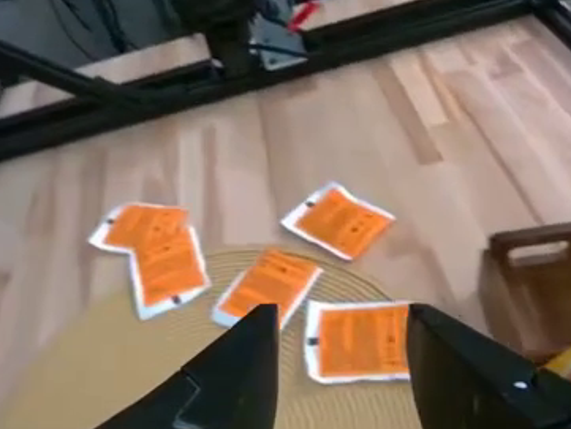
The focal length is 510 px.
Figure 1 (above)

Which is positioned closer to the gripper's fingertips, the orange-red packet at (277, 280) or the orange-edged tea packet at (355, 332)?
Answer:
The orange-edged tea packet
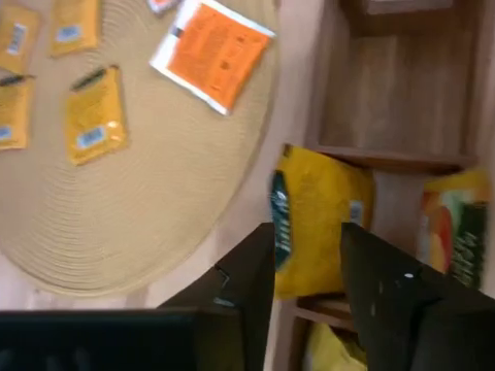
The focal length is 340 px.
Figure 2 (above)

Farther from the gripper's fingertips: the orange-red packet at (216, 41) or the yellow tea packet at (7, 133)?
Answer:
The yellow tea packet
